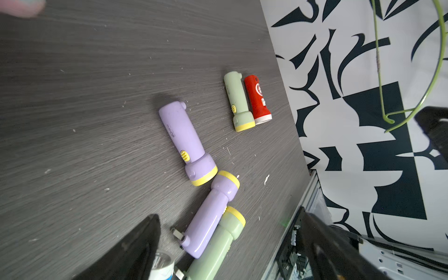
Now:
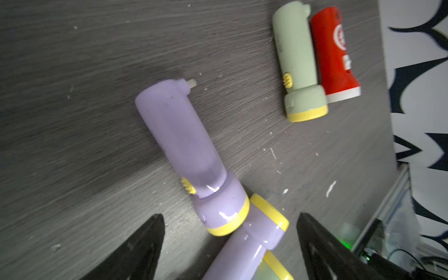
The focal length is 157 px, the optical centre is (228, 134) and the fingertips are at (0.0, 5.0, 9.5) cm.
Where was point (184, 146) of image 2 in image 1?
[183, 133]
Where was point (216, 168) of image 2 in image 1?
[199, 146]
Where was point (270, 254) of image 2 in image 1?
[231, 207]
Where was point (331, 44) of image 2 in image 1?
[255, 92]
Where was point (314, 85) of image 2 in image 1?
[247, 111]
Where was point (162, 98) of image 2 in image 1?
[175, 108]
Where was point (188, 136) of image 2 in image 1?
[185, 128]
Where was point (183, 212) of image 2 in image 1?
[178, 180]
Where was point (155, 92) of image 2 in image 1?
[171, 106]
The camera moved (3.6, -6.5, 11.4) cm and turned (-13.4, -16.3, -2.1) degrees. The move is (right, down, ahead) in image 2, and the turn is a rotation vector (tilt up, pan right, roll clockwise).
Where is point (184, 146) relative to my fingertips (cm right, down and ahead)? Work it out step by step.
Match in image 1: (183, 133)
Lens distortion: small
Without the rotation = (183, 133) rotated by (13.4, 16.3, 2.1) degrees = (229, 95)
Disparity in y = 95 - 146 = -51 px
Pixels from centre = 95 - 134 = -39 px
Depth = (focal length * move down - pixels from centre * move ahead) / disparity = (157 * (-6.5) - (-39) * 11.4) / (-51) = (-1020.5 - (-444.6)) / (-51) = -575.9 / (-51) = 11.3 cm
Right of the camera = (x - centre x) * depth / focal length = (184 - 228) * 11.3 / 157 = -3.2 cm
Down from the camera = (y - centre y) * depth / focal length = (146 - 134) * 11.3 / 157 = 0.9 cm
From the fingertips = (right, down, depth) - fingertips = (-3.2, 0.9, 11.3) - (0.0, 5.0, 9.5) = (-3.2, -4.1, 1.8) cm
Between the fingers? no
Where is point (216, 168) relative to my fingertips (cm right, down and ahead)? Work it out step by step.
Match in image 1: (199, 146)
Lens distortion: small
Without the rotation = (199, 146) rotated by (13.4, 16.3, 2.1) degrees = (244, 109)
Disparity in y = 109 - 168 = -59 px
Pixels from centre = 109 - 134 = -25 px
Depth = (focal length * move down - pixels from centre * move ahead) / disparity = (157 * (-6.5) - (-25) * 11.4) / (-59) = (-1020.5 - (-285)) / (-59) = -735.5 / (-59) = 12.5 cm
Right of the camera = (x - centre x) * depth / focal length = (216 - 228) * 12.5 / 157 = -1.0 cm
Down from the camera = (y - centre y) * depth / focal length = (168 - 134) * 12.5 / 157 = 2.7 cm
From the fingertips = (right, down, depth) - fingertips = (-1.0, 2.7, 12.5) - (0.0, 5.0, 9.5) = (-1.0, -2.3, 3.0) cm
Between the fingers? no
